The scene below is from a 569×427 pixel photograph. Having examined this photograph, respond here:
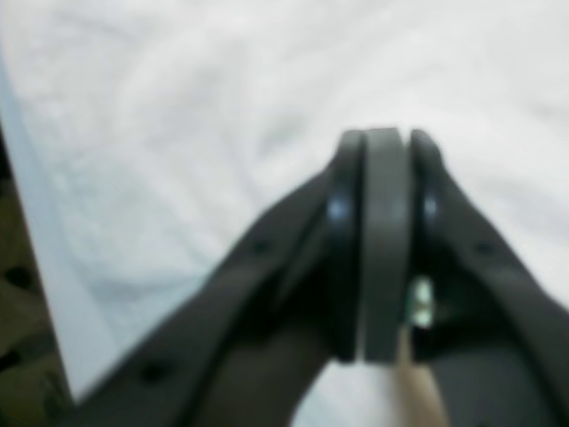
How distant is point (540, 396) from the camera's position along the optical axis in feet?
0.20

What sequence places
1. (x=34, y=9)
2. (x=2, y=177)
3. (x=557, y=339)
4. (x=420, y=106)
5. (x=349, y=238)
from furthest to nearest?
(x=2, y=177) → (x=34, y=9) → (x=420, y=106) → (x=349, y=238) → (x=557, y=339)

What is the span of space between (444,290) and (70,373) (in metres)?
0.22

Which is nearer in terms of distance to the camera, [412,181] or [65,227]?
[412,181]

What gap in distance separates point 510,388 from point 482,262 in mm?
19

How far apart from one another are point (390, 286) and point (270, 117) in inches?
3.05

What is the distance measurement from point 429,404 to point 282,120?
0.294ft

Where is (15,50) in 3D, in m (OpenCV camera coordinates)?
(-0.094, -0.058, 0.214)

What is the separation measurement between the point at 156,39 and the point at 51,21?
0.159ft

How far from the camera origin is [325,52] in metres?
0.14

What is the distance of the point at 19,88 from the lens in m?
0.22

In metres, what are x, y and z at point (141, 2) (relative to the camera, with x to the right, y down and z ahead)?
(-0.042, -0.063, 0.172)

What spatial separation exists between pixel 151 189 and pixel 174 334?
127 mm

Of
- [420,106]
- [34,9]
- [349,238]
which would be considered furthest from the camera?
[34,9]

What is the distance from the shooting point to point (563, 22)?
10.7 centimetres

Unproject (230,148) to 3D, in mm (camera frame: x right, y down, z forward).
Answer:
(-15, -19, 168)

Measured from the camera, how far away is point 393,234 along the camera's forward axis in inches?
3.55

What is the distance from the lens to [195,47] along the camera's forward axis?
165mm

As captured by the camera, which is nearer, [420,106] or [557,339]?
[557,339]

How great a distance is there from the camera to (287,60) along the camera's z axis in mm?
148

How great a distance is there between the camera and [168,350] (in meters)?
0.07

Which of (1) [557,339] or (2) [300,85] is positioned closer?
(1) [557,339]

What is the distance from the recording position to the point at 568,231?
11.7 cm
